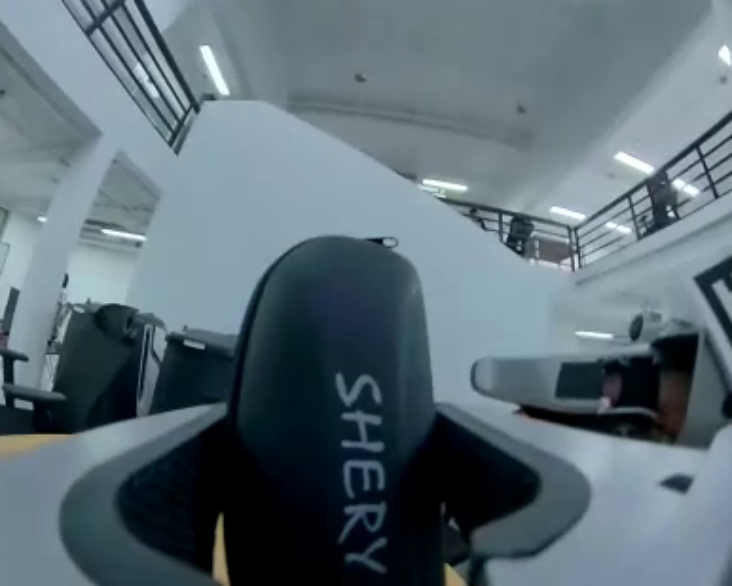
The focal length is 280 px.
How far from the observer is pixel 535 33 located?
316.4 cm

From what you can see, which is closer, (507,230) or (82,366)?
(82,366)

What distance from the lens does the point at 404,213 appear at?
2507 mm

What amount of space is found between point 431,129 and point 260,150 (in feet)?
15.031

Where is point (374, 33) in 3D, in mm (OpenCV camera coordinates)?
(233, -4256, 3647)

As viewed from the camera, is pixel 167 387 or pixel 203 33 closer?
pixel 167 387

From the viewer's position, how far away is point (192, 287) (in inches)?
84.94

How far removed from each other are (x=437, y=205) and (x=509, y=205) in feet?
21.518

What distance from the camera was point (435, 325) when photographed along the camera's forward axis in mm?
2330

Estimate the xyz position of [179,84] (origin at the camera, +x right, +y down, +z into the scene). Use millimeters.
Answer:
(-1965, -2214, 2207)

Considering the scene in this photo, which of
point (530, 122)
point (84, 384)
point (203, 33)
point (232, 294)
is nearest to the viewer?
point (84, 384)

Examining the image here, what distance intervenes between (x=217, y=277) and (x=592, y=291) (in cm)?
517.4

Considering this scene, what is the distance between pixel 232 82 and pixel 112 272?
4.026 metres

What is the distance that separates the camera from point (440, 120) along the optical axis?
5376 mm

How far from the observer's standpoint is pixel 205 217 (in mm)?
2297

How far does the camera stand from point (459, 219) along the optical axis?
100.93 inches

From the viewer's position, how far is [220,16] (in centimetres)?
242.1

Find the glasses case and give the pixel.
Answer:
(330,473)
